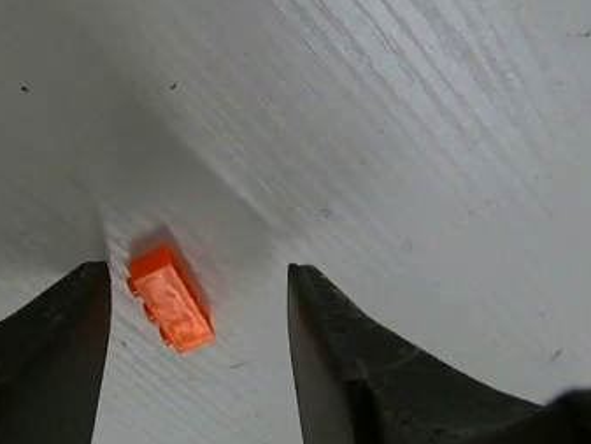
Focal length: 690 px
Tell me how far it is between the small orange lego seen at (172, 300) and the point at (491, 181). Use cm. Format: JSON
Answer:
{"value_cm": 7.9}
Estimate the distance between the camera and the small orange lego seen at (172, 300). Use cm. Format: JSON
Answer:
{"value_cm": 15.0}
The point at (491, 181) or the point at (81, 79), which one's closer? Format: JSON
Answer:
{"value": "point at (81, 79)"}
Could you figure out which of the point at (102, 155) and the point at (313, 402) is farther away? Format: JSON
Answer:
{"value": "point at (102, 155)"}
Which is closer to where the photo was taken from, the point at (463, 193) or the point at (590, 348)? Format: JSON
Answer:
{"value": "point at (463, 193)"}
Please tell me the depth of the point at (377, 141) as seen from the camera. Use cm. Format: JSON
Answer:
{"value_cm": 15.2}
